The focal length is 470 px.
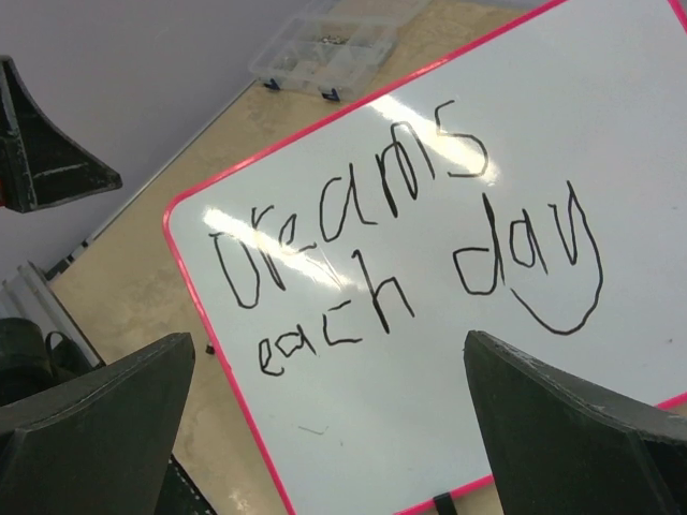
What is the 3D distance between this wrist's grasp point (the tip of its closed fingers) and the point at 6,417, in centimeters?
8.8

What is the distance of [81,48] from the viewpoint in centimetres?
61.5

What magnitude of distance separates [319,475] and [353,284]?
0.148 meters

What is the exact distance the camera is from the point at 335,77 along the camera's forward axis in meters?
0.651

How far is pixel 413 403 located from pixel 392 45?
52.5cm

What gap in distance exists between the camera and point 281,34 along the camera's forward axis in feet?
2.473

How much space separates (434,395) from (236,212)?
208 millimetres

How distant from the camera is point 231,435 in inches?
17.76

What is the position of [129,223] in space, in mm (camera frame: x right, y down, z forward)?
(-313, -49, 672)

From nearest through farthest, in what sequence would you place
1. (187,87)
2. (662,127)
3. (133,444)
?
1. (133,444)
2. (662,127)
3. (187,87)

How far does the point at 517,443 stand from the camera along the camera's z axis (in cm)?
10.2

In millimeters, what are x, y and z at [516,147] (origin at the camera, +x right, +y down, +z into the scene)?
(127, -81, 346)

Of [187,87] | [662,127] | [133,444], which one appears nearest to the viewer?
[133,444]

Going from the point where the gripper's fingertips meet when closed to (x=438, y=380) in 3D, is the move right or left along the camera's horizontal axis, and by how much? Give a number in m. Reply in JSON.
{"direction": "right", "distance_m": 0.076}

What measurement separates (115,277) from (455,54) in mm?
509

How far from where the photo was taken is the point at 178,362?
132mm

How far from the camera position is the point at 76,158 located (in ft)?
1.116

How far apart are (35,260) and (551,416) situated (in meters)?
0.798

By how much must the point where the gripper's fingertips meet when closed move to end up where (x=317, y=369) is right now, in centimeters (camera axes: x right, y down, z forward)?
(-1.5, 5.8, 21.0)

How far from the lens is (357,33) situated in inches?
26.94

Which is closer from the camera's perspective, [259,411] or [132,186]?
[259,411]

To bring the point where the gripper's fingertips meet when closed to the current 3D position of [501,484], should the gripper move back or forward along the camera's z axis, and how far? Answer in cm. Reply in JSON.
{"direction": "back", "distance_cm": 3.6}

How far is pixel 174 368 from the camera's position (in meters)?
0.128

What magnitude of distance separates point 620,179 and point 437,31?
0.438 metres

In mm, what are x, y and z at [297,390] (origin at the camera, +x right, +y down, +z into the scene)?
(-36, 103, 358)

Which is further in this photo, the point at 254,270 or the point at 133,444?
the point at 254,270
